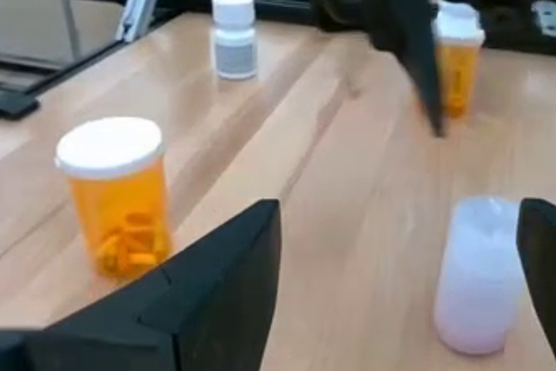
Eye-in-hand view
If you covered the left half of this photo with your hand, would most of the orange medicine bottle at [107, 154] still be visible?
No.
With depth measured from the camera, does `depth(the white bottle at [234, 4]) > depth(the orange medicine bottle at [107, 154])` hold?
Yes.
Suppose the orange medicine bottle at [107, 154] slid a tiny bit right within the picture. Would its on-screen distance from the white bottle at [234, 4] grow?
No.
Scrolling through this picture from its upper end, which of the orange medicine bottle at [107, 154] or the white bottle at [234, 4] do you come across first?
The white bottle.
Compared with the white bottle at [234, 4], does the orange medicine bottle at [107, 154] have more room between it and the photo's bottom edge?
No.
